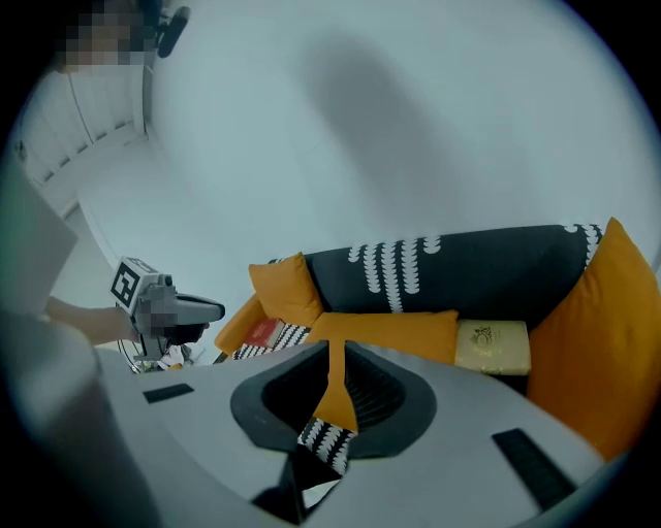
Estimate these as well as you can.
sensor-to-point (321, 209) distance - 55 cm
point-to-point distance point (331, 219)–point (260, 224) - 45 cm
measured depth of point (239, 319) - 90 cm
